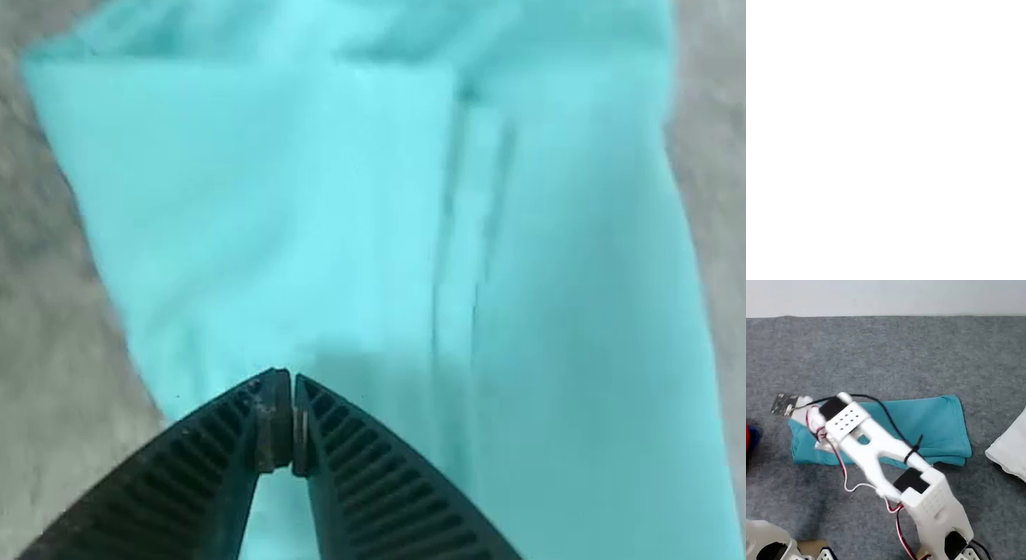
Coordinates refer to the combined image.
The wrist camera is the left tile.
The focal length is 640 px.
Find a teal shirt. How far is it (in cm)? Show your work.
Location: (402, 226)
Endpoints: (124, 333), (694, 255)
Size in the image = sqrt((694 - 124)**2 + (333 - 255)**2) = 575 px
Physical size ~ 13.9 cm
Depth = focal length * physical size / size in the image = 640 * 13.9 / 575 = 15.5 cm
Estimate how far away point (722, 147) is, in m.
0.153
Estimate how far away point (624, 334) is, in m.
0.158
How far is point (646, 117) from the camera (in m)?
0.149
